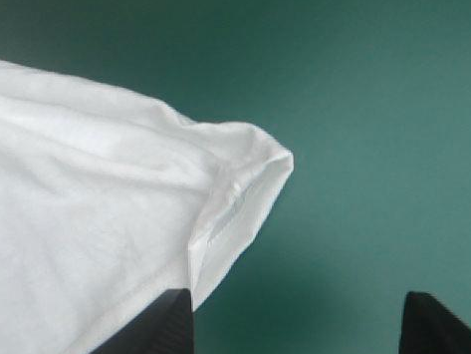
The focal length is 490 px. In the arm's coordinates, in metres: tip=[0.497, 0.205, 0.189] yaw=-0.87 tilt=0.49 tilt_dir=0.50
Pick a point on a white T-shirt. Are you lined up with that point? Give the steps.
White T-shirt: pixel (116, 199)
Where the gripper would land: (271, 295)
Offset right in the picture ≈ -0.067 m
Offset up in the picture ≈ 0.040 m
Picture right, in the arm's axes = (cos(yaw), sin(yaw)) = (cos(-0.87), sin(-0.87)) = (0.645, -0.764)
Picture up, in the arm's axes = (-sin(yaw), cos(yaw)) = (0.764, 0.645)
Move = offset right · picture right + offset up · picture up = -0.067 · (0.645, -0.764) + 0.040 · (0.764, 0.645) = (-0.013, 0.077) m
New position = tip + move = (0.497, 0.205) + (-0.013, 0.077) = (0.484, 0.282) m
Length of the move = √((-0.013)² + 0.077²) = 0.078 m
Lined up (within 0.02 m)? 0.078 ≥ 0.02, so no
